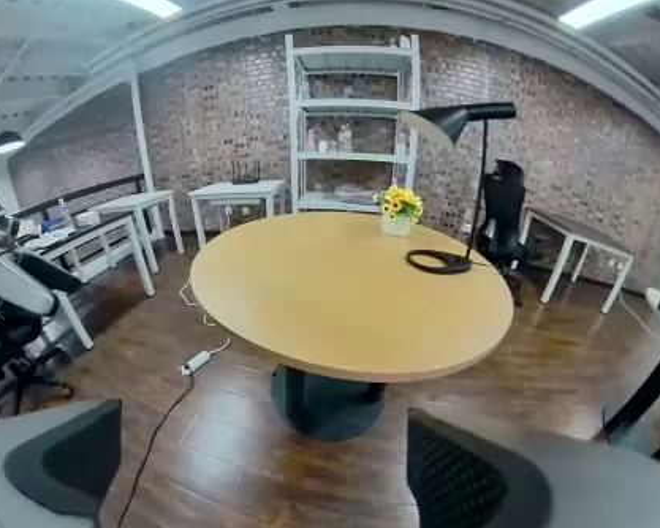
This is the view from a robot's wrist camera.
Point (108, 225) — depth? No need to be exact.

Roughly 128 centimeters

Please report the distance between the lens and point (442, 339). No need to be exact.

Roughly 49 centimeters

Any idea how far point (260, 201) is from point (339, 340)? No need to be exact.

Roughly 202 centimeters

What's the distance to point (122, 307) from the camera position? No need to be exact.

Roughly 159 centimeters

